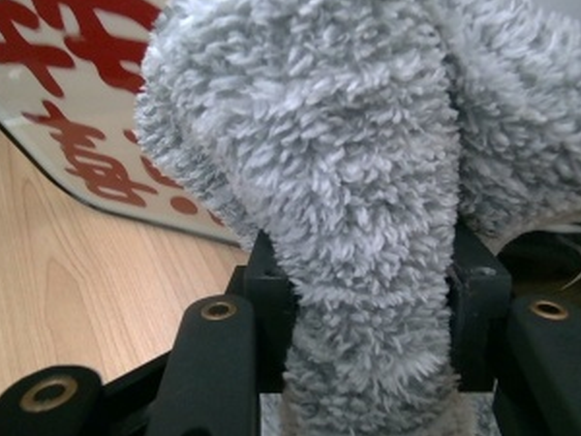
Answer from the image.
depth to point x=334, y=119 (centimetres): 7
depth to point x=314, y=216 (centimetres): 7
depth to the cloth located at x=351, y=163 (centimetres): 7
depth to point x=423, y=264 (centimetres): 8
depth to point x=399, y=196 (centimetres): 7
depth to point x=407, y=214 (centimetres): 7
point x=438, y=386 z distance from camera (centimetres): 8
